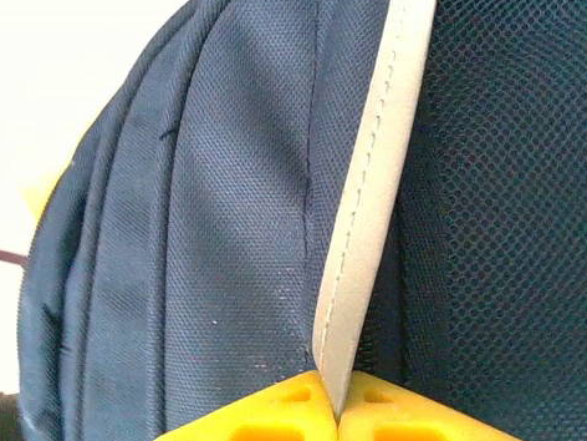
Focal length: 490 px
(1) Am I right that the point at x=542, y=178 is closer to the camera than the point at x=167, y=3, or not? Write 1 for yes and 0 for no.
Solution: 1
(2) Am I right that the point at x=414, y=188 is closer to the camera than the point at x=24, y=383, or not? Write 1 for yes and 0 for no.
Solution: 1
(3) depth of the point at x=423, y=141
Use centimeters.
Solution: 9.5 cm.
(4) Estimate the distance between the camera and the point at x=253, y=156. Use centimeters.
Solution: 11.3 cm.
(5) Could you check if the point at x=520, y=298 is closer to the camera than 20 cm? Write 1 for yes and 0 for no.
Solution: 1
